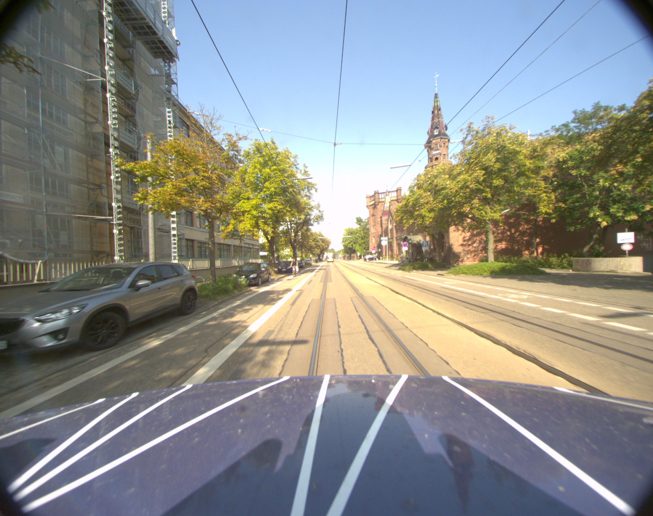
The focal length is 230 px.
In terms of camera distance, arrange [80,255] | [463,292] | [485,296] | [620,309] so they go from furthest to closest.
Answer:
[80,255] → [463,292] → [485,296] → [620,309]

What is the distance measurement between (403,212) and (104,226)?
25.7 meters

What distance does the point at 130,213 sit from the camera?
16.6 metres

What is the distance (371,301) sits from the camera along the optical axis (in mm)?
8282

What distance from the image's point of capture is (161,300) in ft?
19.4

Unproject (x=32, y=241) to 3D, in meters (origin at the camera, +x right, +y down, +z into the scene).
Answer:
(-13.61, -0.89, 10.56)

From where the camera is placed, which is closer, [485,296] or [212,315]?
[212,315]

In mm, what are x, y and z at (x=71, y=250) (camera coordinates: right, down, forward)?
(-15103, -583, 13500)

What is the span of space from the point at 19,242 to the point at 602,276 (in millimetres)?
30481

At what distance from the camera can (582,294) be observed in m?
8.60

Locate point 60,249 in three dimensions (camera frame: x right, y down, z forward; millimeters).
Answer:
(-15020, -623, 12904)

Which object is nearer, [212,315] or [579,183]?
[212,315]

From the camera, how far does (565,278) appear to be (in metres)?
13.2

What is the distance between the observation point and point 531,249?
73.3 ft

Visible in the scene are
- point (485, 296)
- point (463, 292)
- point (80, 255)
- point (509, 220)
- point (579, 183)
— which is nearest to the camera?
point (485, 296)

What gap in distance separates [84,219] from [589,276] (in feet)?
95.9

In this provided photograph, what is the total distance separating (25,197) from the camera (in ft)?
37.0

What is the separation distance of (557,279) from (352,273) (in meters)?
14.4

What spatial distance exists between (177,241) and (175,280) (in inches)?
663

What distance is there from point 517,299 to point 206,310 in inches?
438

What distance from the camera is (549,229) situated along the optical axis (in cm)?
2366

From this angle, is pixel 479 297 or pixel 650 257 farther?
pixel 650 257

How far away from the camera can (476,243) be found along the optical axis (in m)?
26.6
